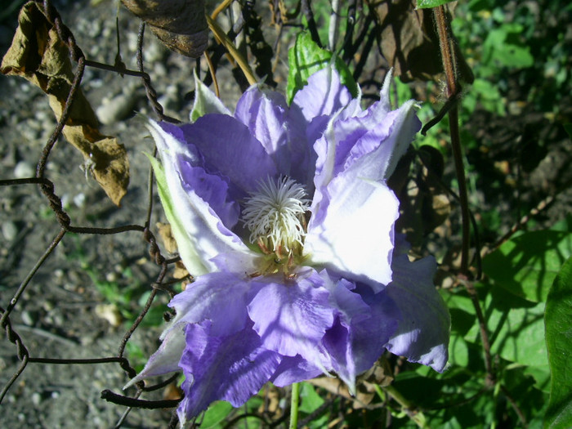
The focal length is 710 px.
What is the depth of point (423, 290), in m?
0.265
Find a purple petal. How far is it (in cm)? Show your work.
Pixel: (193, 206)
Opposite edges: (162, 124), (214, 268)
Apparent size = sqrt((214 - 162)^2 + (268 - 124)^2) = 153 px
Actual size: about 5.4 cm
Distance from the camera = focal length * actual size / apparent size = 710 * 5.4 / 153 = 25.1 cm
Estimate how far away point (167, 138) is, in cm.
24.7
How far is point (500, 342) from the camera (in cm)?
36.4
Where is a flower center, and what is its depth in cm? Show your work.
Pixel: (278, 220)
Opposite edges: (275, 180), (284, 272)
Apparent size = sqrt((284 - 275)^2 + (272 - 180)^2) = 92 px
Actual size: about 3.6 cm
Distance from the camera = focal length * actual size / apparent size = 710 * 3.6 / 92 = 27.8 cm
